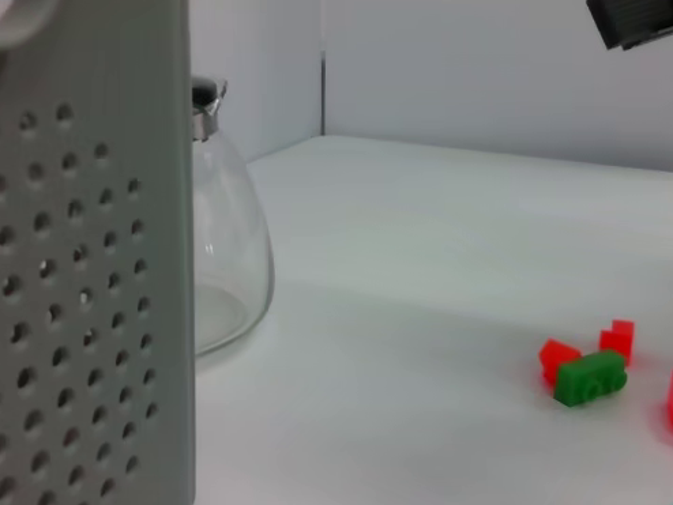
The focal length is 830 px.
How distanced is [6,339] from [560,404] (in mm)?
240

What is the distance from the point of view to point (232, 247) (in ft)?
1.237

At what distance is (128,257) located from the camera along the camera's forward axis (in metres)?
0.199

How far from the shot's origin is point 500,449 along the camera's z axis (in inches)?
12.19

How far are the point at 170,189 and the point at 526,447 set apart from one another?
17.6cm

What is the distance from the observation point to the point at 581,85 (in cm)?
73.1

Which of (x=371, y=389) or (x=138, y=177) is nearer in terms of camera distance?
(x=138, y=177)

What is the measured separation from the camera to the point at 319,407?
1.109 ft

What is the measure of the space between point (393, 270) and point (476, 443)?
18.2 cm

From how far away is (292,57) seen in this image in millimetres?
764

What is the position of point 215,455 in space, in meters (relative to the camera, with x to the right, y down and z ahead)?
(-0.045, 0.075, 0.306)

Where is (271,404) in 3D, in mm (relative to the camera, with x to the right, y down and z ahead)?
(-27, 63, 339)

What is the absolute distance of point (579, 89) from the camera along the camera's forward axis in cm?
73.3

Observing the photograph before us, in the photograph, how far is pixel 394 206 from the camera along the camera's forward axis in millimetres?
604

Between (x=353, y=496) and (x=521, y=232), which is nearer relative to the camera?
(x=353, y=496)

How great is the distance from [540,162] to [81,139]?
1.985 feet

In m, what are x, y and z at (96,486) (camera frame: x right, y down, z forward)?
(-0.058, 0.056, 0.200)

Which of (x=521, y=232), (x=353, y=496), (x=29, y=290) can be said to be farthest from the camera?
(x=521, y=232)

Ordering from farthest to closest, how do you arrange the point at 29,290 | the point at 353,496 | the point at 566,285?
1. the point at 566,285
2. the point at 353,496
3. the point at 29,290

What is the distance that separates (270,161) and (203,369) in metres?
0.386

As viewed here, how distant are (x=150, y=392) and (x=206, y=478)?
0.087 meters

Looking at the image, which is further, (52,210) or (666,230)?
(666,230)

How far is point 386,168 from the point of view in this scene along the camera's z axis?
2.339 feet
